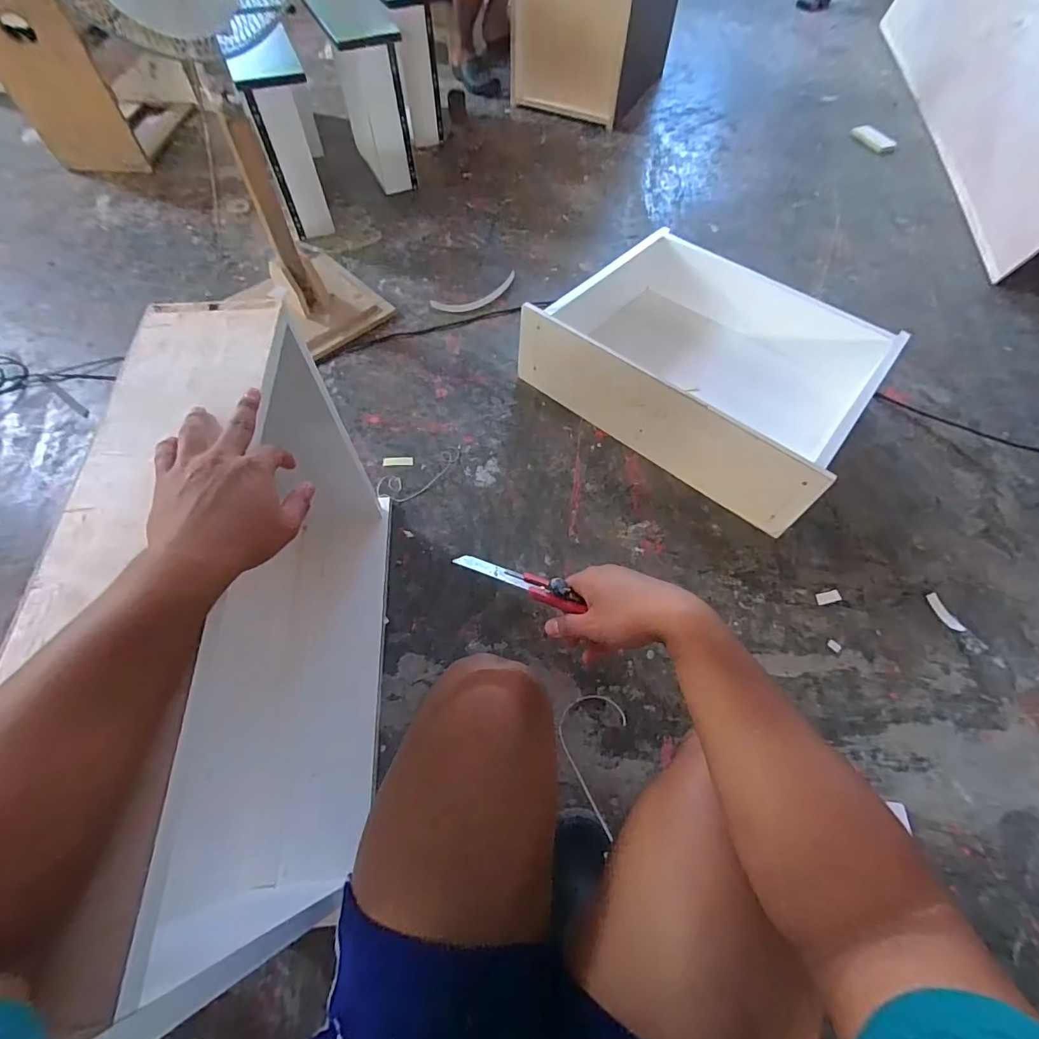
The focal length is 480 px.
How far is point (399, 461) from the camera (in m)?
1.033
